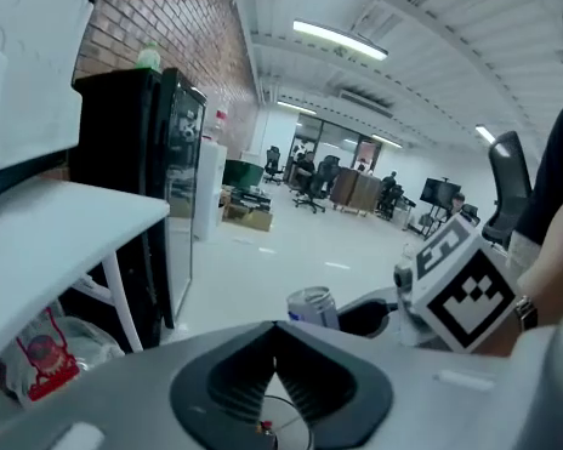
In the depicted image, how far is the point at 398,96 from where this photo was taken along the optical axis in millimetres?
2998

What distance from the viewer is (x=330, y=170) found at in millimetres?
3403

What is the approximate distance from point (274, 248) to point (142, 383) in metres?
1.82

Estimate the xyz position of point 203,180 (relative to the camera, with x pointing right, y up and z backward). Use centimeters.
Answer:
(-61.4, 36.1, -135.2)

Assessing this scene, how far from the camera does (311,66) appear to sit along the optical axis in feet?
9.78

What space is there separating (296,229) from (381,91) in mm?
3536

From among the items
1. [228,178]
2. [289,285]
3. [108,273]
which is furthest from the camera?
[228,178]

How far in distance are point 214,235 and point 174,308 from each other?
105.0 centimetres

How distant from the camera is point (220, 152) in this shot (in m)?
1.38

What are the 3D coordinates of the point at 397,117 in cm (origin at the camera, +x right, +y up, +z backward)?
(299.8, 279.2, -396.1)

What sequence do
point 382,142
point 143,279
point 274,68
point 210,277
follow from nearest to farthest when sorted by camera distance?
point 143,279, point 210,277, point 274,68, point 382,142

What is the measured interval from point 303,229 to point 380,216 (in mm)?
3379

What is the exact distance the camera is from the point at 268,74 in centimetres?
364.2

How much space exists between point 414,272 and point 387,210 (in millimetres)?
5488

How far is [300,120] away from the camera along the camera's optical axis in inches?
190.83

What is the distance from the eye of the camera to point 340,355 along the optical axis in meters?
0.07

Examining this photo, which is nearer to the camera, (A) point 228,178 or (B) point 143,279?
(B) point 143,279

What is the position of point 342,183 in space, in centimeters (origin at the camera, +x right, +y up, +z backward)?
(135.8, 91.8, -393.9)

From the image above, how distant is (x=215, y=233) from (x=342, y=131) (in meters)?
4.82

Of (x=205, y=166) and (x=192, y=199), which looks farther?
(x=205, y=166)

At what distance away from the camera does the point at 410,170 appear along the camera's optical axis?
4.80m

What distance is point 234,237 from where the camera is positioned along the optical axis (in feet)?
5.95
